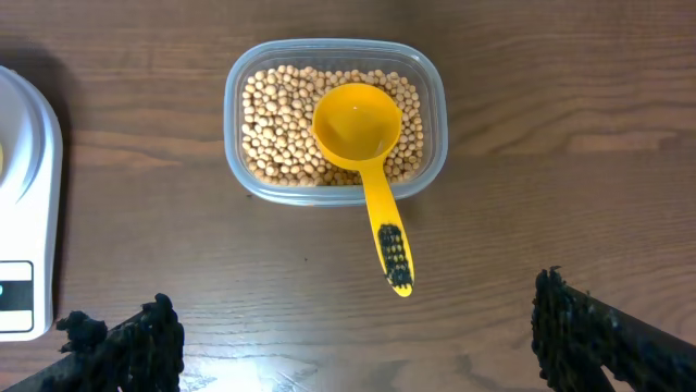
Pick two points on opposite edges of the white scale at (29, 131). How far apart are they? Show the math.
Physical span ~ 20.1 cm
Edge pixels: (31, 85), (31, 339)
Span in pixels = 339 - 85 = 254 px
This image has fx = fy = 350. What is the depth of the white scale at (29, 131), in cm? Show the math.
Distance from the camera = focal length * physical span / span in pixels = 350 * 20.1 / 254 = 27.7 cm
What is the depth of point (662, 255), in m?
0.347
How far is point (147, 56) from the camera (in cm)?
31.7
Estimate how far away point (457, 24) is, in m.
0.354
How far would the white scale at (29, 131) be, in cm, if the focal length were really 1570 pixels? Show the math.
Distance from the camera = focal length * physical span / span in pixels = 1570 * 20.1 / 254 = 124.2 cm
